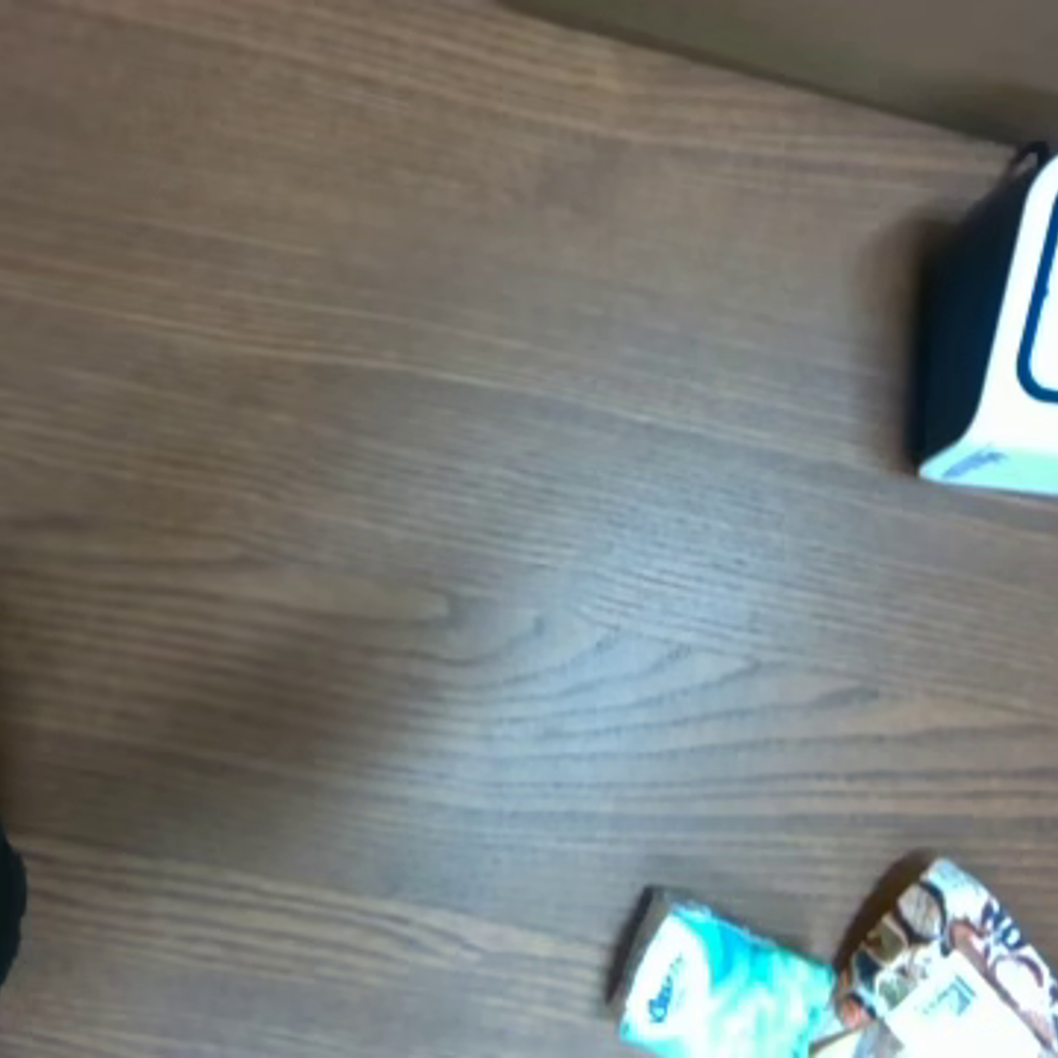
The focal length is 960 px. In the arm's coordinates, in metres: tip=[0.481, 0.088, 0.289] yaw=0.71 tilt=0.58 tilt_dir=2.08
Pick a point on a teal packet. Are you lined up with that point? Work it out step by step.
Teal packet: at (721, 997)
Spot straight below the gripper: (408, 692)
Offset right in the picture ~ 0.120 m
Offset up in the picture ~ -0.112 m
Picture right, in the arm's axes = (cos(yaw), sin(yaw)) = (cos(0.71), sin(0.71)) = (0.758, 0.652)
Picture up, in the arm's axes = (-sin(yaw), cos(yaw)) = (-0.652, 0.758)
Move = offset right * picture right + offset up * picture up = 0.120 * (0.758, 0.652) + (-0.112) * (-0.652, 0.758) = (0.164, -0.007) m
New position = tip + move = (0.481, 0.088) + (0.164, -0.007) = (0.645, 0.081) m
Length of the move = sqrt(0.164**2 + (-0.007)**2) = 0.164 m
Lined up (within 0.02 m)? 0.164 >= 0.02, so no
